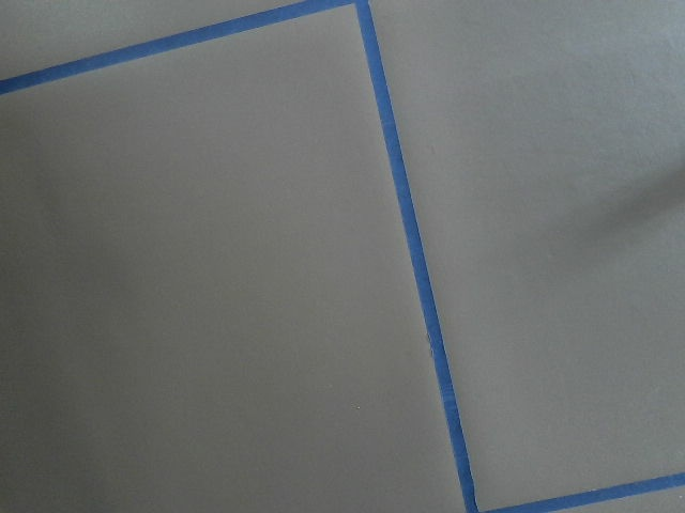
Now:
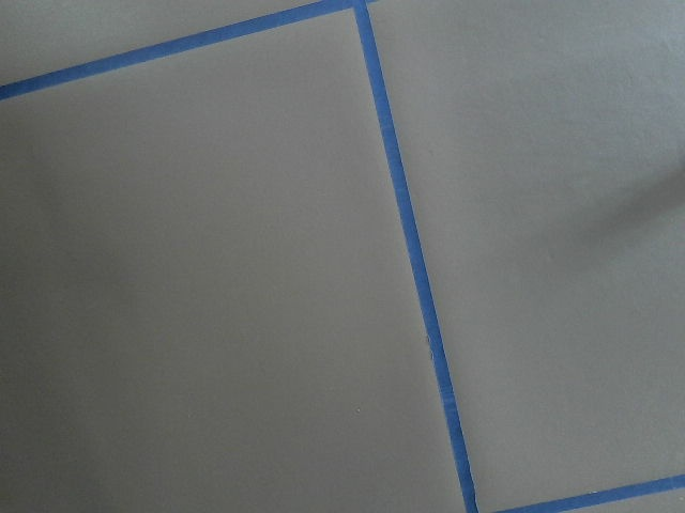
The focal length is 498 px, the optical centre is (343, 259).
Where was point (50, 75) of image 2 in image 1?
[50, 69]
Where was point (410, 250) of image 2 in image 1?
[411, 247]
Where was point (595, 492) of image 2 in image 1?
[595, 490]
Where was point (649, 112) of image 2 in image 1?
[651, 110]
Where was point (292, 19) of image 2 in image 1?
[293, 15]
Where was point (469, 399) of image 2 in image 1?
[469, 396]
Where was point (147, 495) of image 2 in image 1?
[145, 492]
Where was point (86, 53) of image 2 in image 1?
[86, 48]
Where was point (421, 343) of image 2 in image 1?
[421, 340]
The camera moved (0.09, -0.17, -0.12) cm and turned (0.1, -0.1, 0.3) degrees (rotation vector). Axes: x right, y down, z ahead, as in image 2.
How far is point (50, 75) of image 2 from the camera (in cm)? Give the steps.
Match in image 1: (50, 69)
Lens distortion: small
Without the rotation = (50, 69) rotated by (-0.1, 0.1, -0.3) degrees = (50, 72)
Parallax in y = 72 - 75 = -3 px, too small to triangulate
Depth by eye ≈ 36.8 cm
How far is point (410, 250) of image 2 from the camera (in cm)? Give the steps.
Match in image 1: (411, 247)
Lens distortion: small
Without the rotation = (411, 247) rotated by (-0.1, 0.1, -0.3) degrees = (412, 248)
Parallax in x = 412 - 410 = 2 px, too small to triangulate
Depth by eye ≈ 36.5 cm
